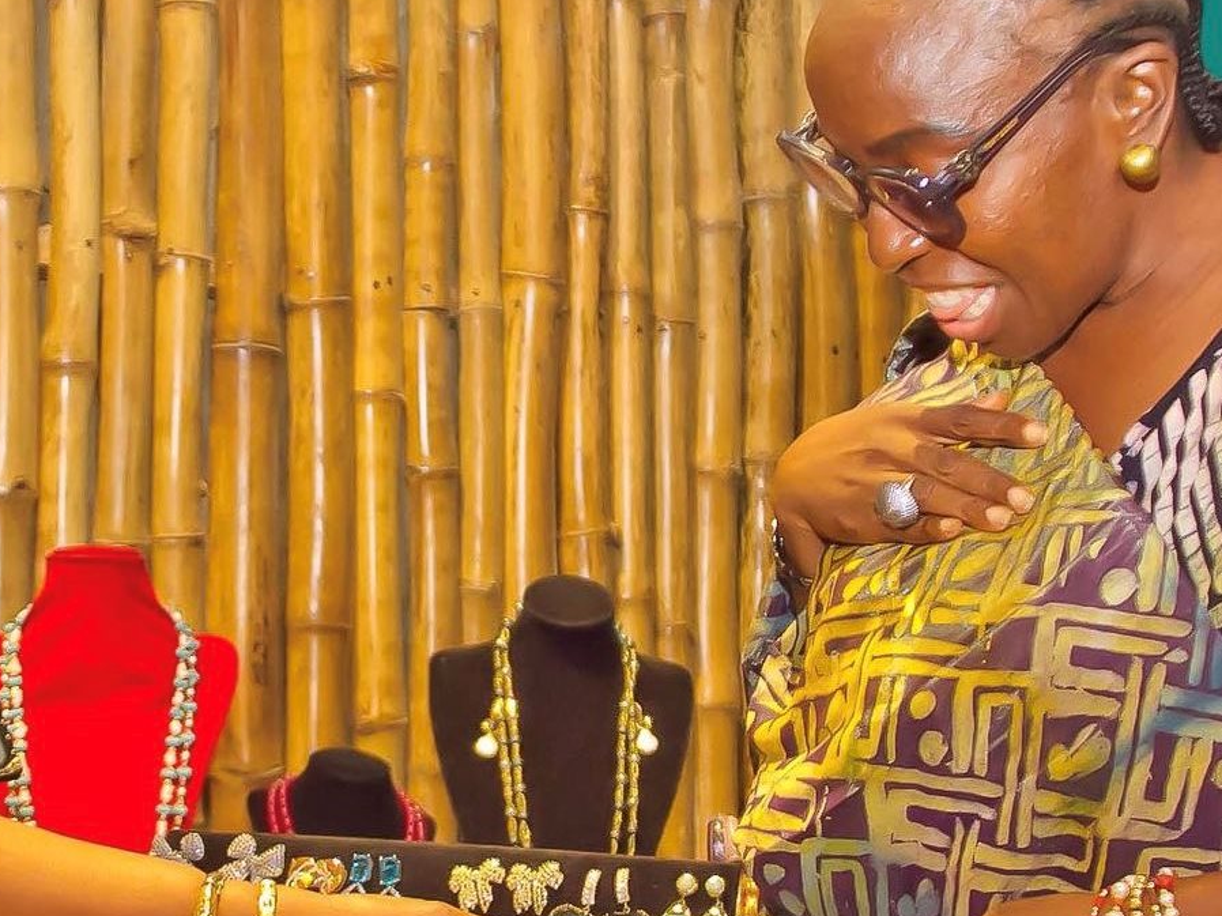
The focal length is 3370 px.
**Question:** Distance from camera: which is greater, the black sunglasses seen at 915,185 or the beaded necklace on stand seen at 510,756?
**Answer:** the beaded necklace on stand

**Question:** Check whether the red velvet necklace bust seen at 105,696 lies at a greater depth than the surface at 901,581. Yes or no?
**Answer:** yes

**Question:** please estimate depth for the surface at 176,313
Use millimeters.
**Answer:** 3267 mm

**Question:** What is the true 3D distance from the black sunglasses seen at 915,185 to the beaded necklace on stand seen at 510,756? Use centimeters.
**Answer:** 79.6 cm

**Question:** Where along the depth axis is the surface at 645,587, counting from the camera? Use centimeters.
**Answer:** 346.1 cm

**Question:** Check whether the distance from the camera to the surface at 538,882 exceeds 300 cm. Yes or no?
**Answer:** no

